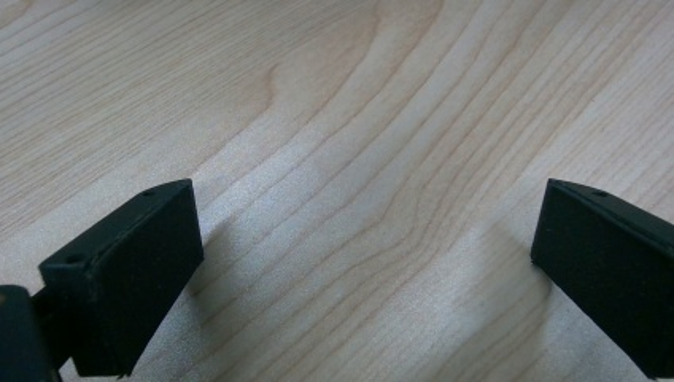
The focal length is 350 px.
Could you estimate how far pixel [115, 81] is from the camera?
Looks like 12.2cm.
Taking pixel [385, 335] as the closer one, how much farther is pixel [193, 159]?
Around 2.1cm deeper.
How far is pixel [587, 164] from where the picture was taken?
The camera is 10.9cm from pixel [587, 164].
